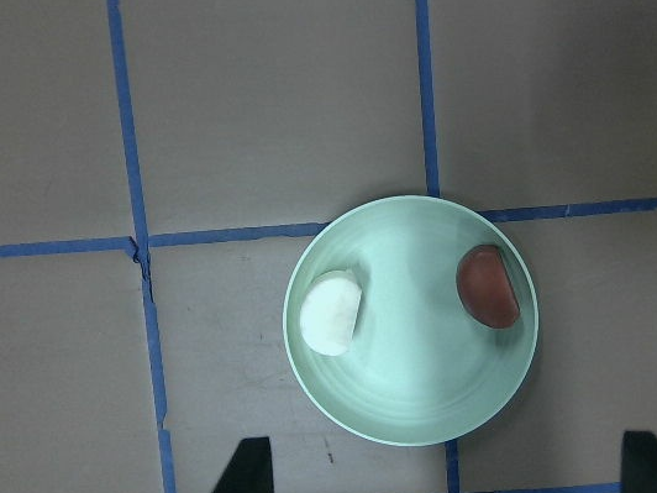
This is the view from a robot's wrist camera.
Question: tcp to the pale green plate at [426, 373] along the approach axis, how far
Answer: 30.8 cm

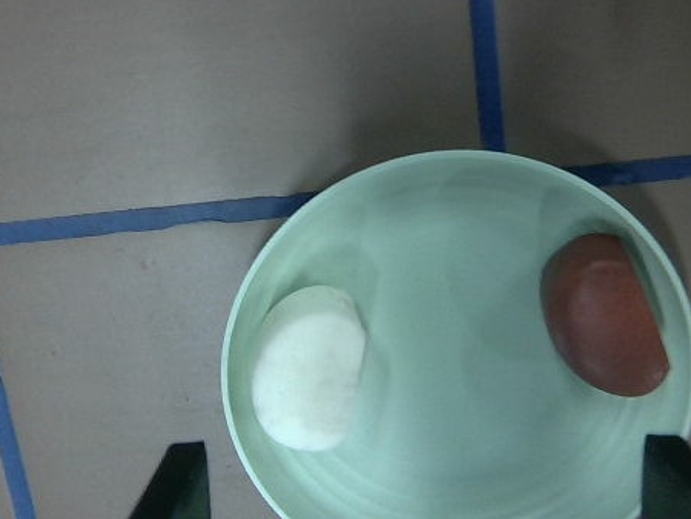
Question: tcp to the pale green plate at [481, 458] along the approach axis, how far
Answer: 16.3 cm

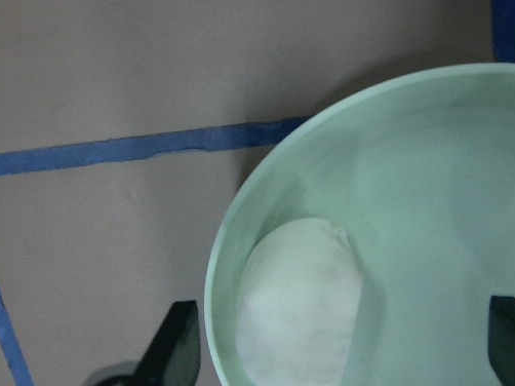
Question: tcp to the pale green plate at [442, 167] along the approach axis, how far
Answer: 2.8 cm

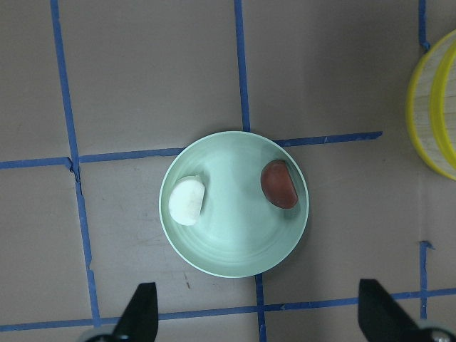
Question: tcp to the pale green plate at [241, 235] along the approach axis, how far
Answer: 30.3 cm

